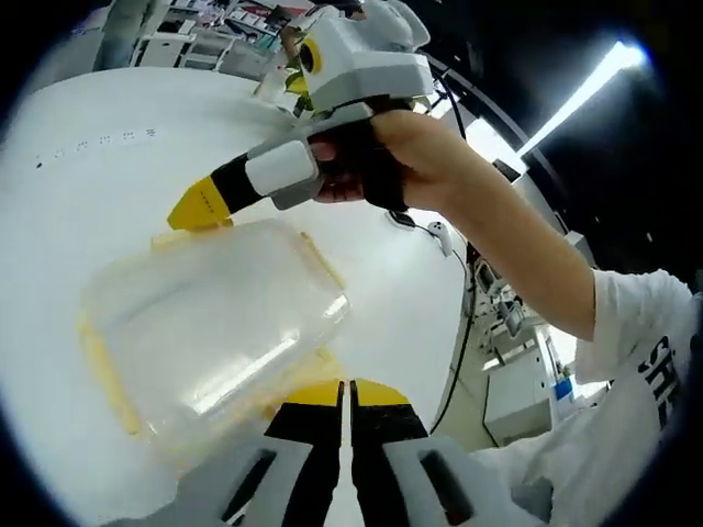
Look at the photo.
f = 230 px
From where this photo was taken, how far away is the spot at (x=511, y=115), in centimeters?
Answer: About 287.7 cm
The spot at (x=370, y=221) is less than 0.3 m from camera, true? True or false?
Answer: False
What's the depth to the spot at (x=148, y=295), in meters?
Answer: About 0.140 m
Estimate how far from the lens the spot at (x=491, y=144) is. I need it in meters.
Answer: About 3.835 m
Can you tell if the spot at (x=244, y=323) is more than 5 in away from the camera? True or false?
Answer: True
